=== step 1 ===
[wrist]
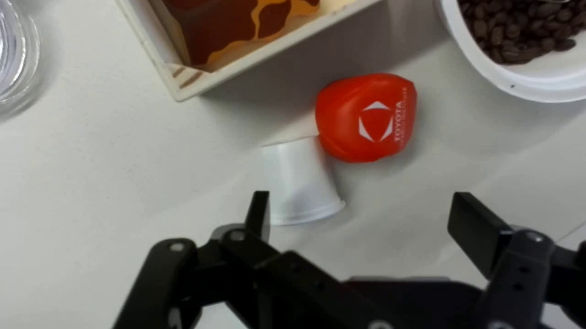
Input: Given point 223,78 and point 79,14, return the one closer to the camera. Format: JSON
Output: {"result": "point 223,78"}
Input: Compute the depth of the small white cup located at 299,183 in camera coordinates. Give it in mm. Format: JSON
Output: {"result_mm": 211}
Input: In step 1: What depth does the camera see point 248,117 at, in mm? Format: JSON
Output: {"result_mm": 212}
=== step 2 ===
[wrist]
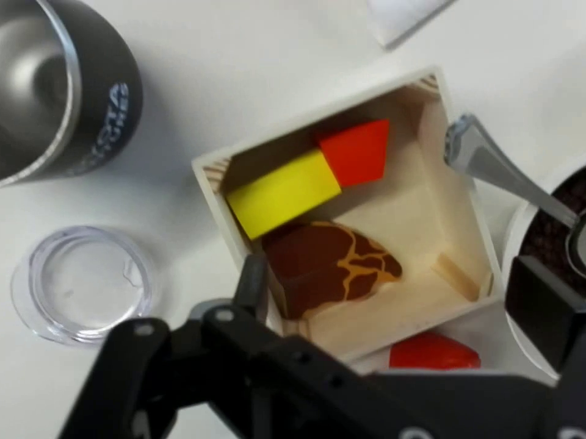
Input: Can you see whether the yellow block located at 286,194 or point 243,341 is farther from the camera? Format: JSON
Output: {"result": "yellow block located at 286,194"}
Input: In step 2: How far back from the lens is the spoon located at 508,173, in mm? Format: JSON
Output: {"result_mm": 221}
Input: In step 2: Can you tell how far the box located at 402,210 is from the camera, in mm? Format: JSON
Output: {"result_mm": 292}
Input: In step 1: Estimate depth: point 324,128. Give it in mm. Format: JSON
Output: {"result_mm": 194}
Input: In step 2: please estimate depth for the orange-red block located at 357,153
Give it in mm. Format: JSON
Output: {"result_mm": 243}
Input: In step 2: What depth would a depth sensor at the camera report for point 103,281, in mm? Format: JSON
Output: {"result_mm": 288}
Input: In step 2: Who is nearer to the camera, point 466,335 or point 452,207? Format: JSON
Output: {"result": "point 452,207"}
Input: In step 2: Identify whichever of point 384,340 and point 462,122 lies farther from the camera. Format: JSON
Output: {"result": "point 384,340"}
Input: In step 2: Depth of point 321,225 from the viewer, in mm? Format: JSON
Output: {"result_mm": 279}
